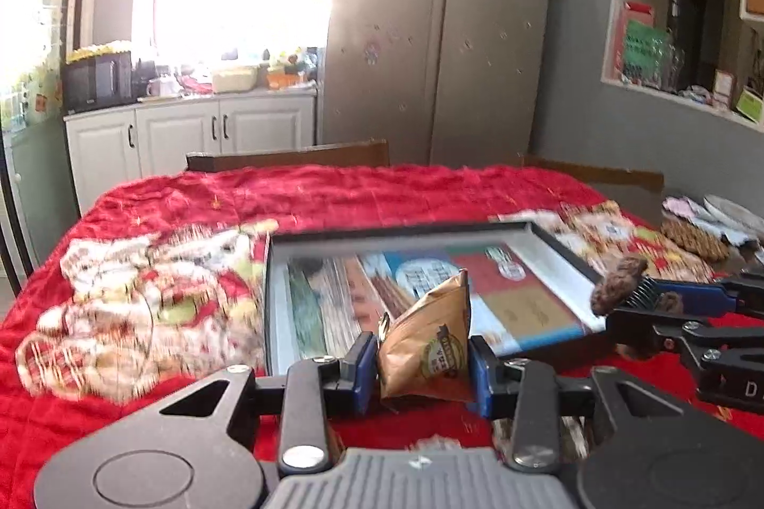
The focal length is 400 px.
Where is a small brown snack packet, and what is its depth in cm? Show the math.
Location: (427, 343)
Endpoints: (385, 336), (468, 335)
Size in the image = sqrt((468 - 385)^2 + (336 - 335)^2) = 83 px
Real size ≈ 2.9 cm
Depth = focal length * real size / size in the image = 400 * 2.9 / 83 = 14.0 cm
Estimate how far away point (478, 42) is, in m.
1.440
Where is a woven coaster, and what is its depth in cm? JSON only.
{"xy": [691, 237], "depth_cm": 63.6}
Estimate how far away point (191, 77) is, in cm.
163.2
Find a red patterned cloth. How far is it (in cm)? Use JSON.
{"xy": [160, 223], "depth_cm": 46.0}
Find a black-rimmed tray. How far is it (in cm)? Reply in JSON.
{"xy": [393, 232], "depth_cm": 44.1}
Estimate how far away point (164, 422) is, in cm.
6.2
